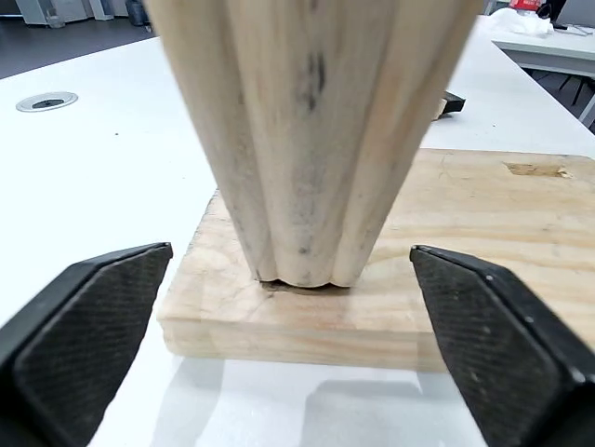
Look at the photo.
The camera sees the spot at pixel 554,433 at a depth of 5.1 in.
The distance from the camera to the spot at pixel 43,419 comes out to 5.8 in.
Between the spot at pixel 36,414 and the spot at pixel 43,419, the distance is 0.2 in.
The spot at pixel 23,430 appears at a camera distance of 5.6 in.
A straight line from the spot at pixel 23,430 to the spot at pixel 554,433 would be 10.4 in long.
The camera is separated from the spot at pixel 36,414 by 5.7 in.
